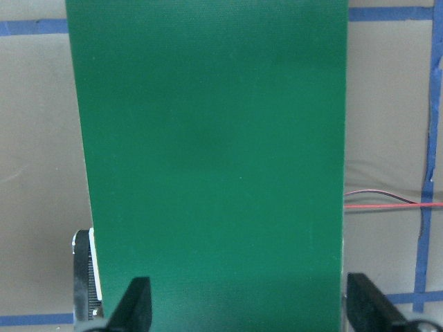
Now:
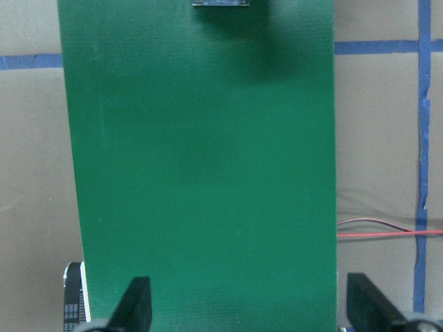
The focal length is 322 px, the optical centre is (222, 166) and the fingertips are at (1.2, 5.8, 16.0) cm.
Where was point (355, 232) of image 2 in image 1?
[360, 203]
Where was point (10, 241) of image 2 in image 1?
[17, 209]
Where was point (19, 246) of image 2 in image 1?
[27, 214]
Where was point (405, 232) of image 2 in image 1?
[410, 204]
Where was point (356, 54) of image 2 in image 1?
[368, 21]
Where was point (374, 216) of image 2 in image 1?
[380, 188]
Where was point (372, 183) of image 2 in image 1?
[379, 155]
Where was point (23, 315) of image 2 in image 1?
[32, 281]
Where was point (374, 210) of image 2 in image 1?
[379, 182]
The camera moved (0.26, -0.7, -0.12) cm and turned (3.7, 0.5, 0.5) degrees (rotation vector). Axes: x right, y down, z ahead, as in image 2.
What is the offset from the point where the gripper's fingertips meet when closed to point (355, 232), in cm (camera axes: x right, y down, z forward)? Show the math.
In image 1: (360, 203)
Lens distortion: small
With the camera's turn undone = (360, 203) rotated by (-3.7, -0.5, -0.5) degrees = (358, 223)
Shift in y = 223 - 232 = -9 px, too small to triangulate
Depth ~ 26.6 cm
Right of the camera = (x - centre x) * depth / focal length = (355 - 222) * 26.6 / 322 = 11.0 cm
Down from the camera = (y - centre y) * depth / focal length = (232 - 166) * 26.6 / 322 = 5.5 cm
From the fingertips = (right, down, depth) - fingertips = (11.0, 5.5, 26.6) - (1.2, 5.8, 16.0) = (9.8, -0.3, 10.6) cm
Between the fingers? no
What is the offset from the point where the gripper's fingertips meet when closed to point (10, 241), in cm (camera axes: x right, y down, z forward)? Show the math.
In image 1: (17, 209)
Lens distortion: small
With the camera's turn undone = (17, 209) rotated by (-3.7, -0.5, -0.5) degrees = (11, 233)
Shift in y = 233 - 241 = -8 px, too small to triangulate
Depth ~ 25.9 cm
Right of the camera ~ -17.2 cm
Down from the camera ~ 6.1 cm
From the fingertips = (right, down, depth) - fingertips = (-17.2, 6.1, 25.9) - (1.2, 5.8, 16.0) = (-18.4, 0.3, 9.9) cm
Between the fingers? no
